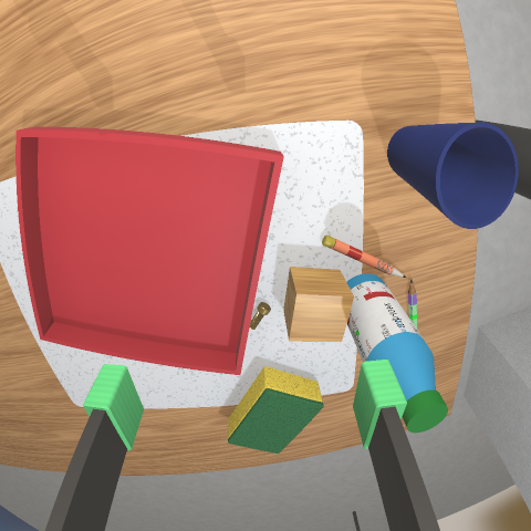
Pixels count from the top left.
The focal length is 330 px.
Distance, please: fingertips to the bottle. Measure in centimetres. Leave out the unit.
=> 14.5
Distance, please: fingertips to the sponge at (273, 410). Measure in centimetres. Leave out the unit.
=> 24.9
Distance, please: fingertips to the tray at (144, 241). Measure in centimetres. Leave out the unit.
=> 20.6
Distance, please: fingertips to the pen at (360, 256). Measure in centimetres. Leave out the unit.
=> 20.6
